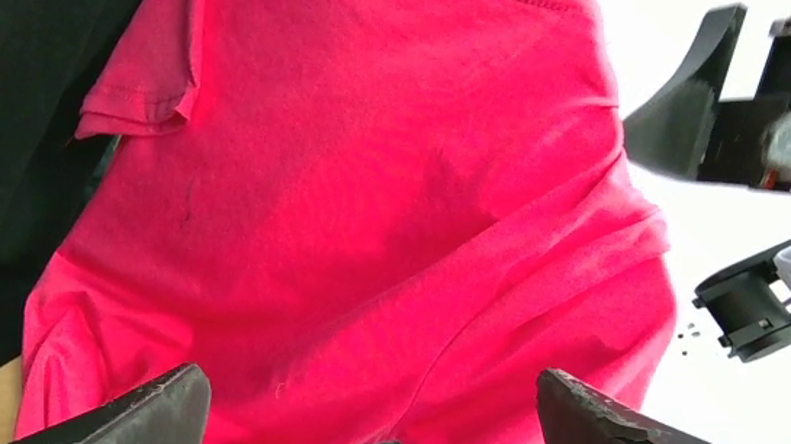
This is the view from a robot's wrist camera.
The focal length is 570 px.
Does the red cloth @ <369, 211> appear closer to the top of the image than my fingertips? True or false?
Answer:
True.
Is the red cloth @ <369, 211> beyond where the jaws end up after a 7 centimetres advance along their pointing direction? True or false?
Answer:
True.
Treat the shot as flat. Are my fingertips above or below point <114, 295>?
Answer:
Below.
